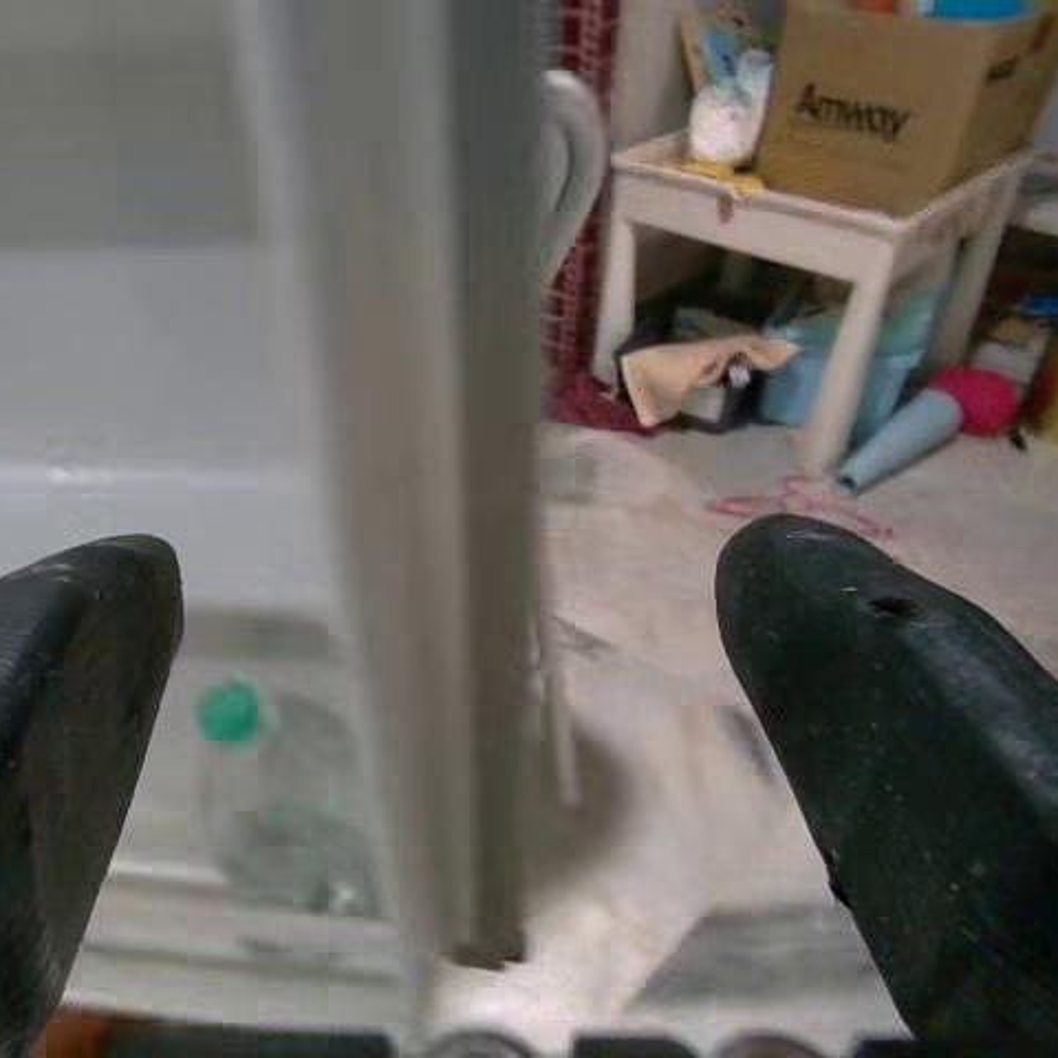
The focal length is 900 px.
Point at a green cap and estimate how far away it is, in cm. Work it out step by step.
Position in the image: (230, 706)
Edge pixels: (197, 711), (261, 711)
Apparent size = 261 - 197 = 64 px
Actual size ≈ 3.3 cm
Distance from the camera = focal length * actual size / apparent size = 900 * 3.3 / 64 = 46.4 cm
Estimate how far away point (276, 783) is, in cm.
50.3
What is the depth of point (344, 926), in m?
0.531
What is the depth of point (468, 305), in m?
0.306
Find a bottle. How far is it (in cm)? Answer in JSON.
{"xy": [278, 783], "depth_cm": 50.2}
